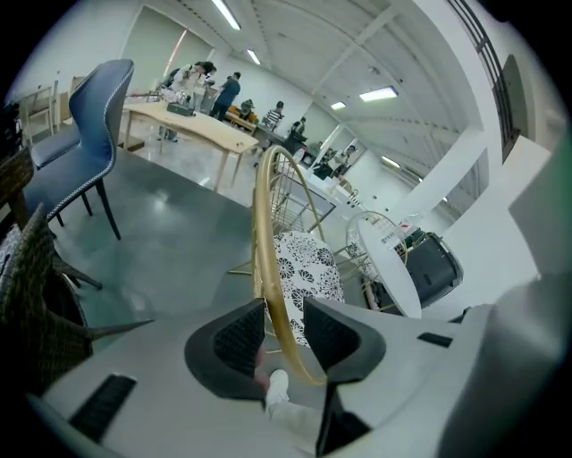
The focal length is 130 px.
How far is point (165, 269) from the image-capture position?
0.563 m

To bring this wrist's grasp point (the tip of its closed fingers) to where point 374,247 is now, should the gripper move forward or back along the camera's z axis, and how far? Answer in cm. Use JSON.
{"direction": "forward", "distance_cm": 30.9}

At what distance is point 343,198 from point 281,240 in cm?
333.9

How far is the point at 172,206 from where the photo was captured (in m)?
0.807

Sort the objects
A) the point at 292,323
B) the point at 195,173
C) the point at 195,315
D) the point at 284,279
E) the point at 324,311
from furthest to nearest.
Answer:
1. the point at 195,173
2. the point at 195,315
3. the point at 284,279
4. the point at 292,323
5. the point at 324,311

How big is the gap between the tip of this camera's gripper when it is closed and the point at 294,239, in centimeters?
38.0

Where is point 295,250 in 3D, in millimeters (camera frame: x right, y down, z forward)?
(33, 74, 466)

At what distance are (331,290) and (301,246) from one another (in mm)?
192

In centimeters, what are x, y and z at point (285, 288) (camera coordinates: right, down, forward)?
(-0.1, 16.3, 35.7)

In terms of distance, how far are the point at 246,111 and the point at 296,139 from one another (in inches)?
109.28

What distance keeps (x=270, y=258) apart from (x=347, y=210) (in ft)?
12.691

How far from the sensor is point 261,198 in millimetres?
115

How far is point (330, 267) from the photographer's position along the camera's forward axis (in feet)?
1.624

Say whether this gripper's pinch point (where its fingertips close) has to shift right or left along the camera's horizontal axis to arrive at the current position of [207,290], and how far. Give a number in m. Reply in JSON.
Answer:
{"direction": "left", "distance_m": 0.427}

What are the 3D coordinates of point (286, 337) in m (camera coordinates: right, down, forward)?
(0.000, 0.089, 0.094)

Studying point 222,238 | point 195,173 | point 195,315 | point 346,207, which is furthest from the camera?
point 346,207

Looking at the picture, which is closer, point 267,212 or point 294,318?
point 267,212

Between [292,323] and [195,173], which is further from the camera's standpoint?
[195,173]

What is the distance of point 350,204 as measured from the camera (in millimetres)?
3409

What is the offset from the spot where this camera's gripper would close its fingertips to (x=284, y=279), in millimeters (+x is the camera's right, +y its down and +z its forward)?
(-12, 93, 273)

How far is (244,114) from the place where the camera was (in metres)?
3.703

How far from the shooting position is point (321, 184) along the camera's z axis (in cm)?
118.7

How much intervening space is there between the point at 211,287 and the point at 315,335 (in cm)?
75.5

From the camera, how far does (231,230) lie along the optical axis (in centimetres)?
96.2

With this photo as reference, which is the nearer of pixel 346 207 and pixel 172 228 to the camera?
pixel 172 228

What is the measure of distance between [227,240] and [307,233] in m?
0.618

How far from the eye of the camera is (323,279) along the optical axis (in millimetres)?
458
